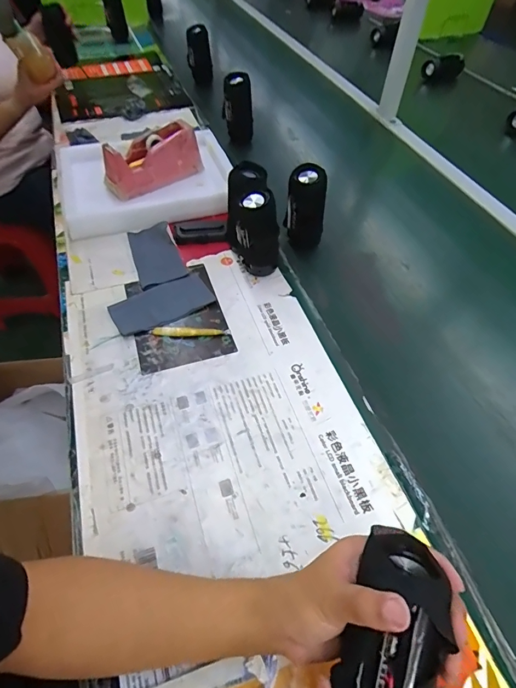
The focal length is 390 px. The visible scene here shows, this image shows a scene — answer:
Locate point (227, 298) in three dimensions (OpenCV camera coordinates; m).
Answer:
(-0.053, -0.078, 0.676)

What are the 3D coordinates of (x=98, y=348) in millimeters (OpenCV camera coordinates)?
(-245, 7, 606)

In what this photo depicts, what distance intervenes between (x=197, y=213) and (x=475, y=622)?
0.773m

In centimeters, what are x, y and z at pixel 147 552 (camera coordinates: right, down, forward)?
(-12.1, 22.9, 43.3)

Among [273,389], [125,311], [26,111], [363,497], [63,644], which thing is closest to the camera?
[63,644]

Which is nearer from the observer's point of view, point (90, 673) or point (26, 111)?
point (90, 673)

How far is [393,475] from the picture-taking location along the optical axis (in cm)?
49.1

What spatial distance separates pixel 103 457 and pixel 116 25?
1.638 meters

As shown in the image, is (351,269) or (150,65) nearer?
(351,269)

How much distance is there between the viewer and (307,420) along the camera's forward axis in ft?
1.763

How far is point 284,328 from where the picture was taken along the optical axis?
0.636 meters

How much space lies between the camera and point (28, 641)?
0.327 meters

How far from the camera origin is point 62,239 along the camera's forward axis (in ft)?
2.481

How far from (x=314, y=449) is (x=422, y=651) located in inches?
9.97

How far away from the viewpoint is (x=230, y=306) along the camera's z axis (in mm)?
669

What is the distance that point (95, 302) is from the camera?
669 mm

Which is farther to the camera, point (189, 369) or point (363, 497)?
point (189, 369)

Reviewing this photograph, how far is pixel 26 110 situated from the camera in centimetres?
113.9

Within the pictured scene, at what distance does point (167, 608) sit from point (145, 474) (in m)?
0.171

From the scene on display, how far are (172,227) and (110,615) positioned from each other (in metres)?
0.650

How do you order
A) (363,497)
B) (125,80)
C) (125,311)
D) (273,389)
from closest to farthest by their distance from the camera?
1. (363,497)
2. (273,389)
3. (125,311)
4. (125,80)

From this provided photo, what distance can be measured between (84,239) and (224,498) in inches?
22.39

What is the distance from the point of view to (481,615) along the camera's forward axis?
401mm
